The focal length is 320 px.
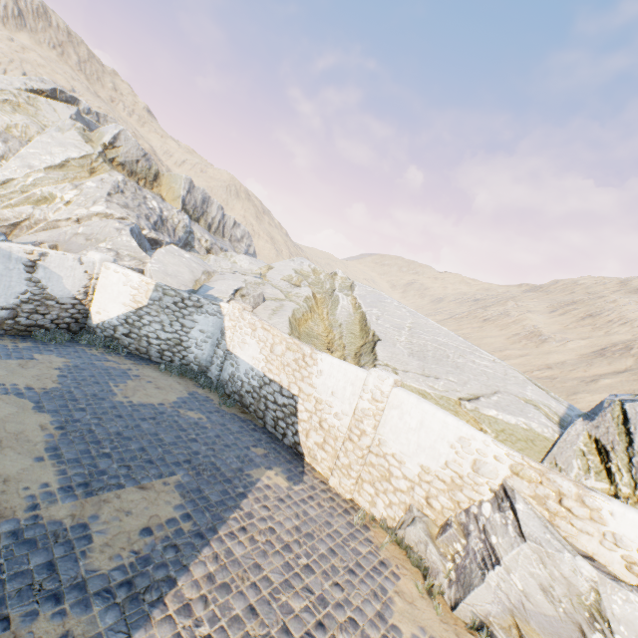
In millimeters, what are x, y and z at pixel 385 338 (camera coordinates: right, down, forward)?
(2702, 792, 13000)

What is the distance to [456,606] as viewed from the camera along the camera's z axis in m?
5.71

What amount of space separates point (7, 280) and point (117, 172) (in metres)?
20.4

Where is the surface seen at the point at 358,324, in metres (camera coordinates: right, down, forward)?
(1.84, 0.26, 14.93)

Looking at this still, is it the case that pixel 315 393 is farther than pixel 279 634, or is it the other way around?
pixel 315 393

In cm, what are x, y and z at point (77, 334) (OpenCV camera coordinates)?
(-903, 58, 1192)

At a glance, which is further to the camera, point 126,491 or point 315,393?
point 315,393

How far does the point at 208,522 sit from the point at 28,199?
78.1 feet

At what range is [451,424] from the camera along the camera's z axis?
6.83 meters

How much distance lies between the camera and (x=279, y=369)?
10.2 metres

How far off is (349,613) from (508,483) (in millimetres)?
3585

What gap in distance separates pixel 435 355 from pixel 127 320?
468 inches

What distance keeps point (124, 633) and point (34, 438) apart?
4506 millimetres

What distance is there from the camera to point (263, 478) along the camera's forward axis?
7.62 meters

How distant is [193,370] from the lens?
1223 centimetres

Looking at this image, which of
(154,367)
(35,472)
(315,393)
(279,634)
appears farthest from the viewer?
(154,367)

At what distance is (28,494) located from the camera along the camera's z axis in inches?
206

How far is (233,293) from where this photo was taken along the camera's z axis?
13414 mm

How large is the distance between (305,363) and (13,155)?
32.4 meters

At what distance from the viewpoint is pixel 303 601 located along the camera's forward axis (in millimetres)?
5008

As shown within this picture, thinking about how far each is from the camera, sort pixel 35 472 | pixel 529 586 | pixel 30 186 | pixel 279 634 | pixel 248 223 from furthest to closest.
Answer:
pixel 248 223 → pixel 30 186 → pixel 35 472 → pixel 529 586 → pixel 279 634

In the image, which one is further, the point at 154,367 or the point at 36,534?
the point at 154,367

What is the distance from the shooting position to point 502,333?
65.0m
